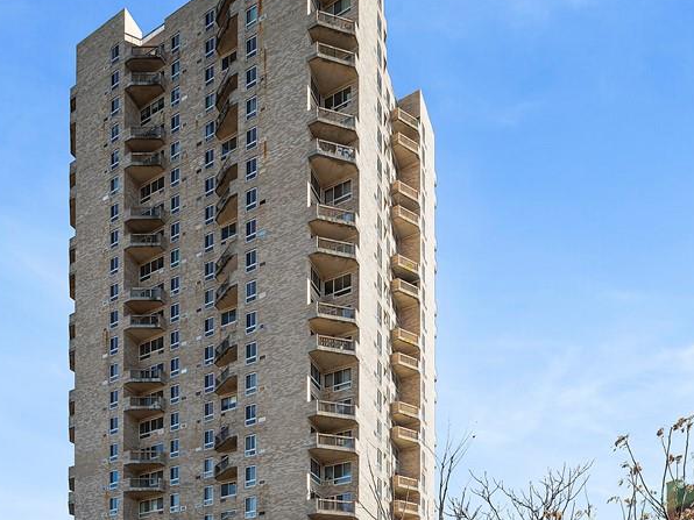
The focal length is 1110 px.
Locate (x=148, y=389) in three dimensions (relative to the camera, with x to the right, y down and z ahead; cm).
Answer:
(-1417, 925, 7867)

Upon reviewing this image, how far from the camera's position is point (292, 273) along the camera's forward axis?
7004 centimetres

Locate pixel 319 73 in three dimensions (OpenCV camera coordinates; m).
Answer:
(-1.84, -12.41, 74.49)

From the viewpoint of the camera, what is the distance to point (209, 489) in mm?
72981

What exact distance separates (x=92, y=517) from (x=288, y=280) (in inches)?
935

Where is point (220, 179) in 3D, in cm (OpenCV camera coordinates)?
(-880, -561, 7728)

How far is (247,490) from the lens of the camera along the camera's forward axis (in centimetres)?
6893

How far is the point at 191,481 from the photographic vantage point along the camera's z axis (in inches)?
2911

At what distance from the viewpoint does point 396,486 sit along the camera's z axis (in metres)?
75.6

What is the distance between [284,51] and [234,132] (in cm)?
765

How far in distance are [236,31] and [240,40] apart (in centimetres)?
213

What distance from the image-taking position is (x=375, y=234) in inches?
2991

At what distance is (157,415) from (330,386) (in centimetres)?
1434

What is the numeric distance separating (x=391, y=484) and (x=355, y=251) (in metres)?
16.2

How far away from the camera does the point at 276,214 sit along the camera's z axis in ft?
236

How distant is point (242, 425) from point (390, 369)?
12882mm

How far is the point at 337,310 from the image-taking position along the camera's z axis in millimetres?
69585

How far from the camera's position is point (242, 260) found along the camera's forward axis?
7337 cm
